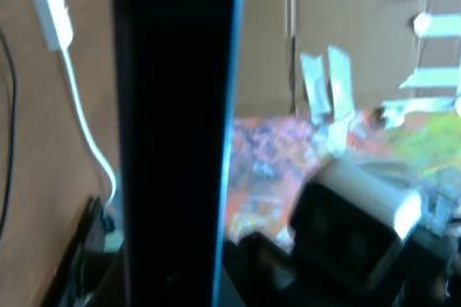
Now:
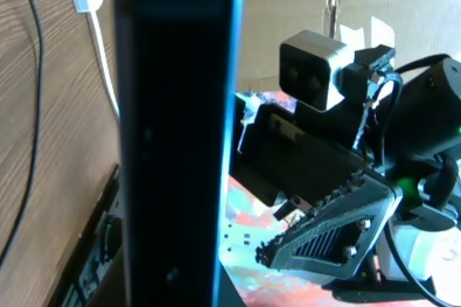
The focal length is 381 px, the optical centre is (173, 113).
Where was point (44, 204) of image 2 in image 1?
[19, 241]
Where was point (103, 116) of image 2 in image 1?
[76, 151]
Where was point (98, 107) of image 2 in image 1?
[71, 143]
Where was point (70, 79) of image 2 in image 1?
[42, 116]
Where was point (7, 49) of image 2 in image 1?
out of view
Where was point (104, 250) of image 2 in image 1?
[80, 284]
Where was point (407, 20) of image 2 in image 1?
[360, 48]
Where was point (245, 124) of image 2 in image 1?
hidden
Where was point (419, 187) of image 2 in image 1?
hidden
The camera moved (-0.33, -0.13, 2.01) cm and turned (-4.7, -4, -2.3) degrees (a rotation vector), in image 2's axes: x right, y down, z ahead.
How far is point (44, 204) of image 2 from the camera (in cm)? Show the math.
Match in image 1: (19, 241)
Lens distortion: small
Corrected for the turn = (19, 241) rotated by (4.7, 4, 2.3) degrees = (48, 199)
Disparity in y = 199 - 204 = -5 px, too small to triangulate
Depth ≈ 46.6 cm
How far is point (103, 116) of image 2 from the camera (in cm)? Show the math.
Match in image 1: (76, 151)
Lens distortion: small
Corrected for the turn = (76, 151) rotated by (4.7, 4, 2.3) degrees = (103, 116)
Disparity in x = 103 - 103 = 0 px, too small to triangulate
Depth ≈ 64.3 cm
